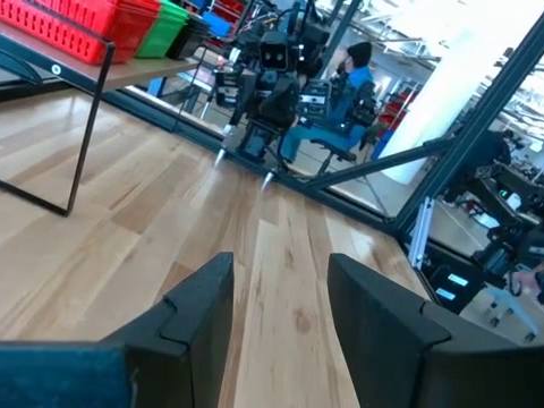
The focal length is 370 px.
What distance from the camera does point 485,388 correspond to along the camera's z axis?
0.048 metres

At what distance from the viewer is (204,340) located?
0.065 m

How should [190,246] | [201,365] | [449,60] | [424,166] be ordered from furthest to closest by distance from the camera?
[449,60] → [424,166] → [190,246] → [201,365]

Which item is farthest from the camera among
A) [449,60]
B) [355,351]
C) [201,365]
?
[449,60]

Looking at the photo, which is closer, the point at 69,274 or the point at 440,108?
the point at 69,274

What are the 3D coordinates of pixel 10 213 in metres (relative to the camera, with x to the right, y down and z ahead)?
(-0.242, 0.009, 0.326)

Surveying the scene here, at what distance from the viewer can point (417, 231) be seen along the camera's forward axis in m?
0.760

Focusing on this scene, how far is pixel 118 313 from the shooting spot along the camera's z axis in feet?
0.953

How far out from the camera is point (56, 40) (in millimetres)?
312

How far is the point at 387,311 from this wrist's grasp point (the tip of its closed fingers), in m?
0.042

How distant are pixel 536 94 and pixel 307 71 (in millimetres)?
4077

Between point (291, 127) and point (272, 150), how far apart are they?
2.44 inches

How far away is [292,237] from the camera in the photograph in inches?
22.49

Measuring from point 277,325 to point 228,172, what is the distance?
36.6 cm

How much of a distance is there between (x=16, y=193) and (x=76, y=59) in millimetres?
147

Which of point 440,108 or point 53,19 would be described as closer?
point 53,19

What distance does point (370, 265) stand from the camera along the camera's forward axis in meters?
0.618

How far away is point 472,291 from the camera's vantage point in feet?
2.762

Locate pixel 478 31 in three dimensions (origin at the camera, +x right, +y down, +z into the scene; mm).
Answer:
(1817, -1521, 3307)

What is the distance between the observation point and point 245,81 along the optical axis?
0.673 m

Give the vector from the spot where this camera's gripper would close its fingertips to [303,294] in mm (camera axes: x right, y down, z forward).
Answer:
(33, 89, 338)

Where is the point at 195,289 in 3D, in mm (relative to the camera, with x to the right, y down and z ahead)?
(-16, 18, 78)

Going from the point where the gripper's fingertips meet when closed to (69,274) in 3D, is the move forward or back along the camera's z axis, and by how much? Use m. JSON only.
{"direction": "forward", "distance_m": 0.190}

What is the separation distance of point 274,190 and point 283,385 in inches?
17.26

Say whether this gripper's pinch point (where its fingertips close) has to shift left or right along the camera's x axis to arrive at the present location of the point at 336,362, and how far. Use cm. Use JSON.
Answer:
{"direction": "right", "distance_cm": 5.9}

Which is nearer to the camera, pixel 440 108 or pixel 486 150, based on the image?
pixel 486 150

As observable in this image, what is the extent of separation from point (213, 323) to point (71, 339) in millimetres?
233
